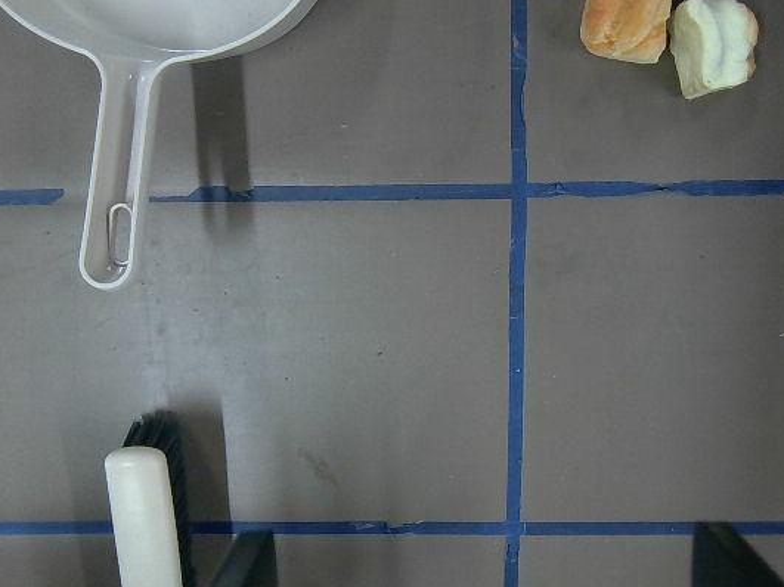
In the wrist view, the vertical jog that puts the tool tip in line with the stiff white plastic dustpan is 20.9 cm up.
The distance from the camera to the stiff white plastic dustpan is 43.4 cm.
To line up with the stiff white plastic dustpan, the gripper must shift left.
